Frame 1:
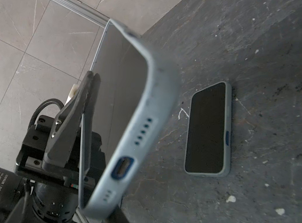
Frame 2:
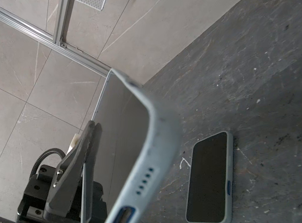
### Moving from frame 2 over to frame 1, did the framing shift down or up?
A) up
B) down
B) down

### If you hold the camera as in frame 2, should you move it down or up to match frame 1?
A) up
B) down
B) down

